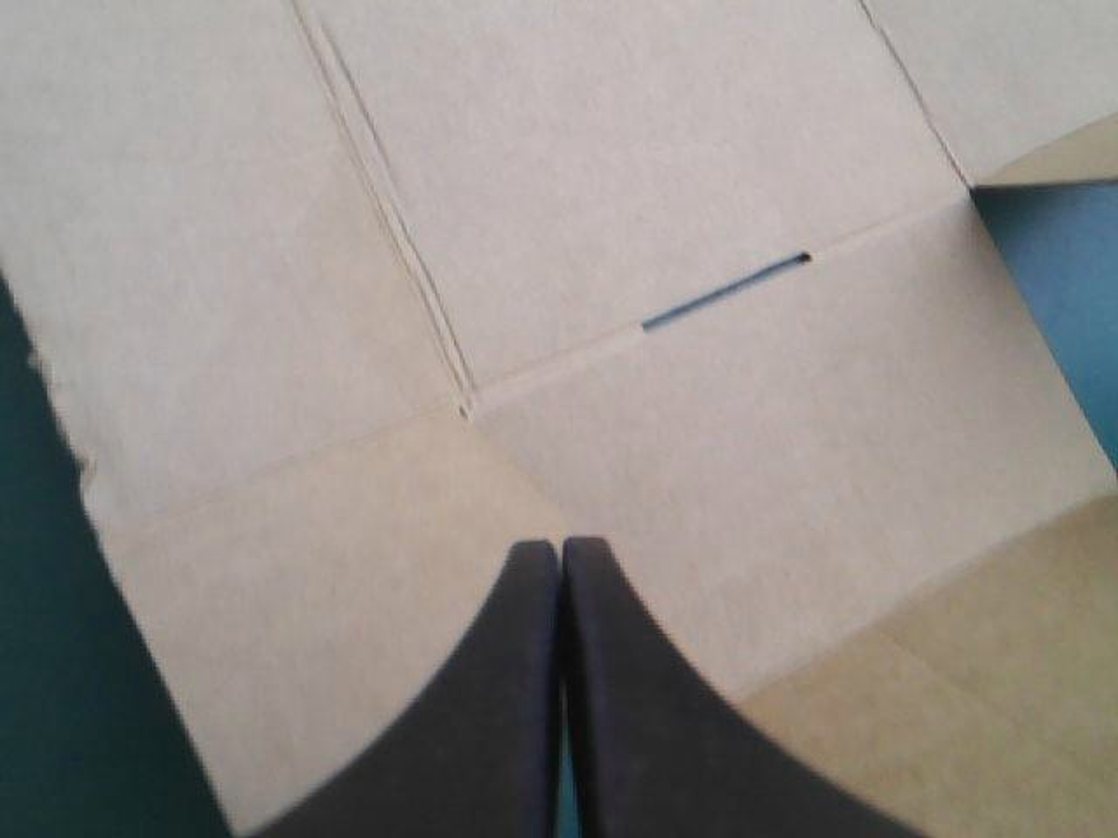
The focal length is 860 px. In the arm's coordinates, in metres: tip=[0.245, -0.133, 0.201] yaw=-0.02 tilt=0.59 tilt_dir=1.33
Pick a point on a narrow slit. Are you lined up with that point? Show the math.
Narrow slit: at (727, 290)
Spot straight below the gripper: (493, 582)
Gap right in the image ≈ 0.076 m
Gap up in the image ≈ 0.090 m
Image right, in the arm's axes = (cos(yaw), sin(yaw)) = (cos(-0.02), sin(-0.02)) = (1.000, -0.020)
Image up, in the arm's axes = (-sin(yaw), cos(yaw)) = (0.020, 1.000)
Move = gap right × image right + gap up × image up = 0.076 × (1.000, -0.020) + 0.090 × (0.020, 1.000) = (0.078, 0.088) m
Goal = tip + move = (0.245, -0.133) + (0.078, 0.088) = (0.323, -0.045) m
Distance to move = √(0.078² + 0.088²) = 0.118 m
Lined up (within 0.02 m)? 0.118 ≥ 0.02, so no
